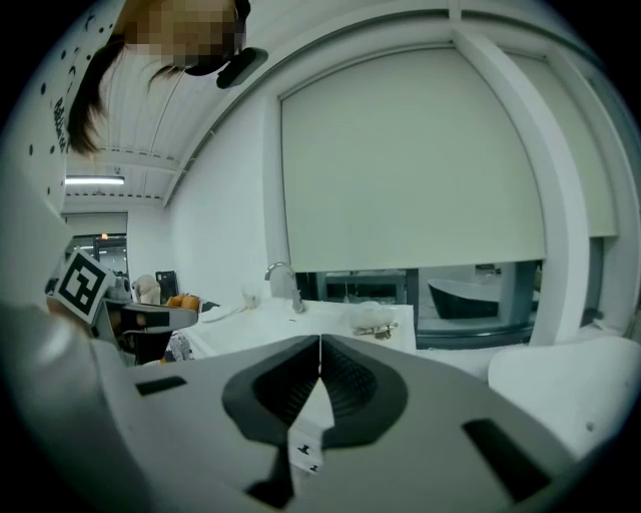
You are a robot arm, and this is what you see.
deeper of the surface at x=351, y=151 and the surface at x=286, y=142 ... the surface at x=286, y=142
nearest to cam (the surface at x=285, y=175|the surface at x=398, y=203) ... the surface at x=398, y=203
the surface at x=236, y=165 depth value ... 101.1 cm
